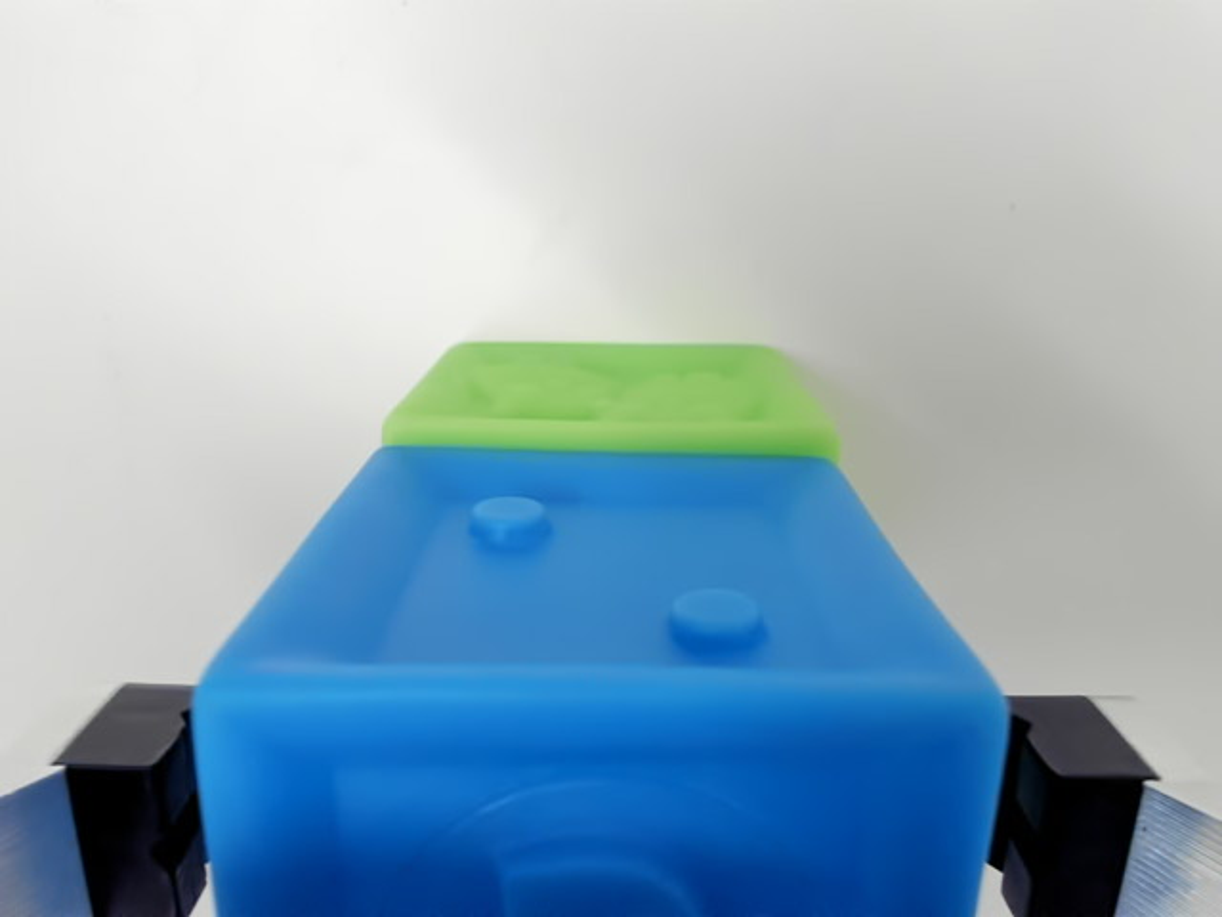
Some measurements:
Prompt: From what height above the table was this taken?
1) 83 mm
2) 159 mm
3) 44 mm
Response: 2) 159 mm

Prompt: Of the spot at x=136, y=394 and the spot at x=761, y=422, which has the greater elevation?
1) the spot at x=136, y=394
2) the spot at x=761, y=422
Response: 2) the spot at x=761, y=422

